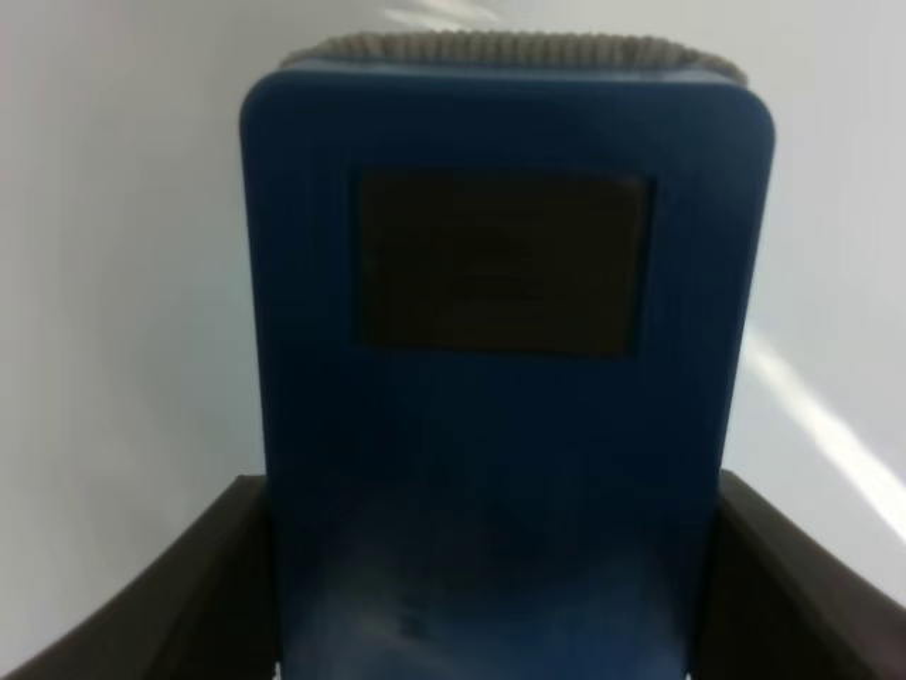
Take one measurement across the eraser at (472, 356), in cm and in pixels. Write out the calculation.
Actual size: about 5.3 cm
Endpoints: (258, 356), (738, 356)
Size in the image = 738 - 258 = 480 px
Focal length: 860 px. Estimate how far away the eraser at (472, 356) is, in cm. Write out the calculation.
Distance = focal length * actual size / size in the image = 860 * 5.3 / 480 = 9.5 cm
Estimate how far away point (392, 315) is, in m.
0.093
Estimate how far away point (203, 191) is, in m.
0.225
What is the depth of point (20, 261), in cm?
22.5
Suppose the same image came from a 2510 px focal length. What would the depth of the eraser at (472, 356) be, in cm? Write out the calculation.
Distance = focal length * actual size / size in the image = 2510 * 5.3 / 480 = 27.7 cm
